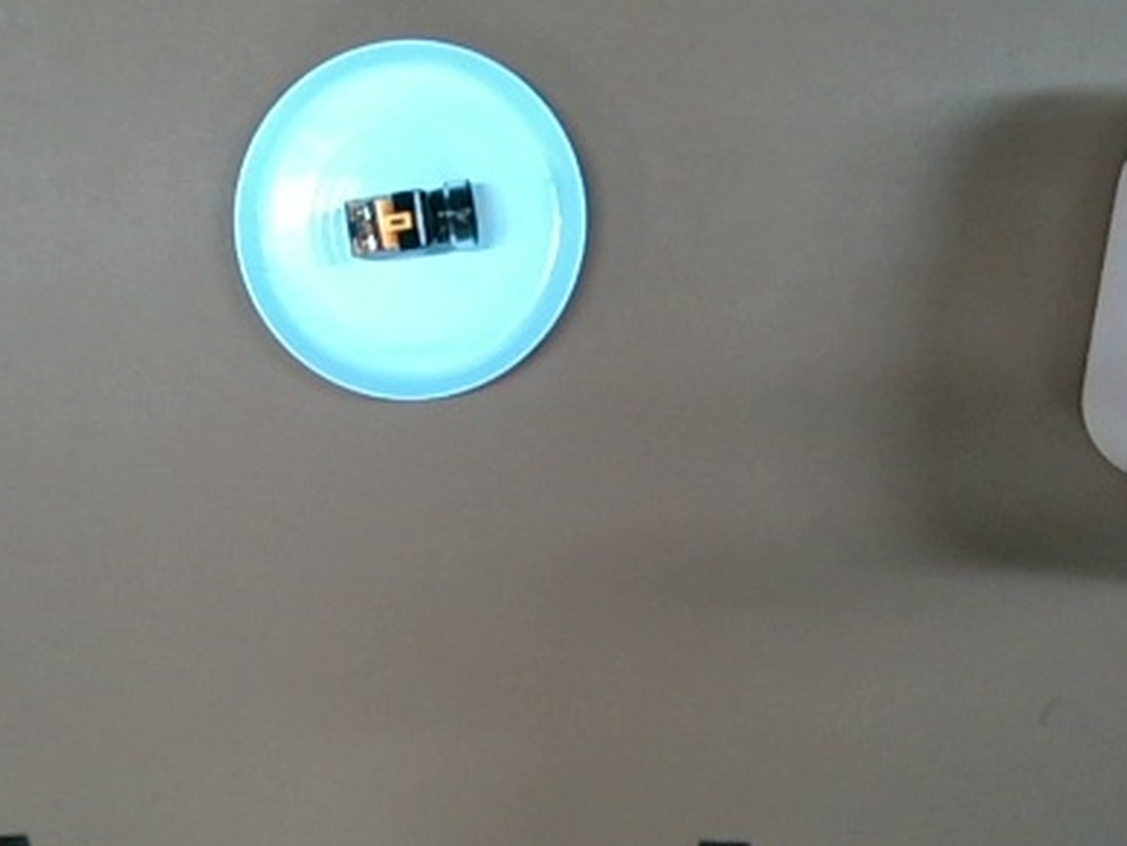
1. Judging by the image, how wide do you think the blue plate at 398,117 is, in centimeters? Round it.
about 18 centimeters
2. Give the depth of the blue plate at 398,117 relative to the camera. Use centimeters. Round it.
about 59 centimeters
